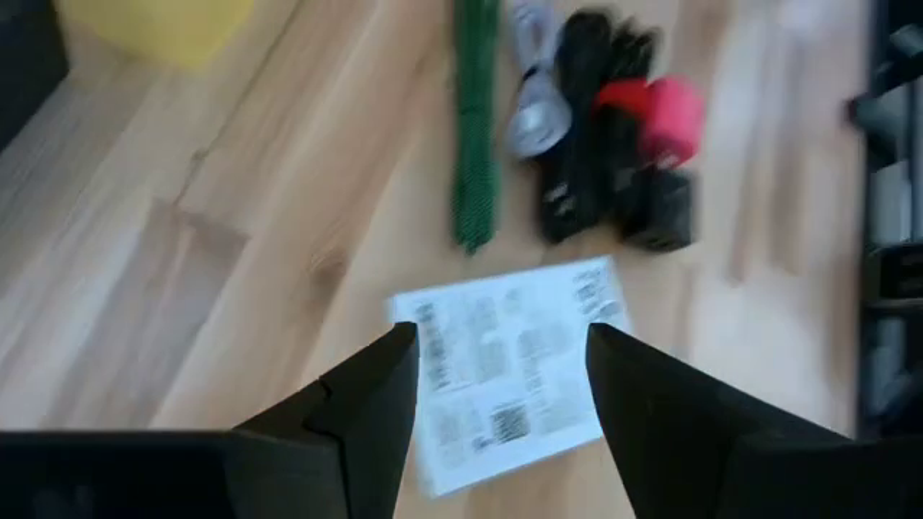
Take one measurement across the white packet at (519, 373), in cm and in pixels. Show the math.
Real span ~ 8.5 cm
Edge pixels: (501, 274), (535, 461)
Span in the image = sqrt((535 - 501)**2 + (461 - 274)**2) = 190 px
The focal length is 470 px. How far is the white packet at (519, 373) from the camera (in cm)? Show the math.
Depth = focal length * real span / span in the image = 470 * 8.5 / 190 = 21.0 cm
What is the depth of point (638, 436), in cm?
8.1
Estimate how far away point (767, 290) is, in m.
0.298
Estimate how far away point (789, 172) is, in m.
0.332
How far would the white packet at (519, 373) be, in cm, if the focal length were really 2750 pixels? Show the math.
Depth = focal length * real span / span in the image = 2750 * 8.5 / 190 = 123.0 cm
